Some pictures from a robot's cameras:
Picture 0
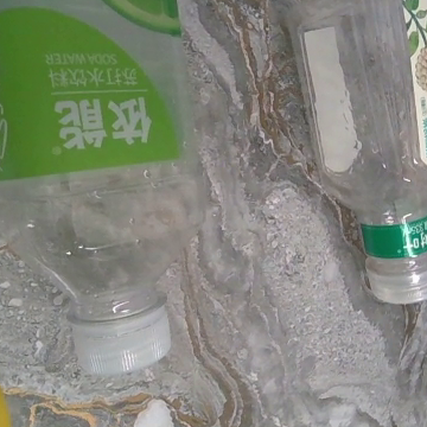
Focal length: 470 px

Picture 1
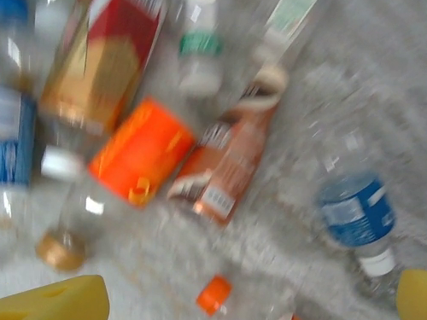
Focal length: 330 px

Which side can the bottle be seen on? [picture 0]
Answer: left
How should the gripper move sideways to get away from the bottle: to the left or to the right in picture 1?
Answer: left
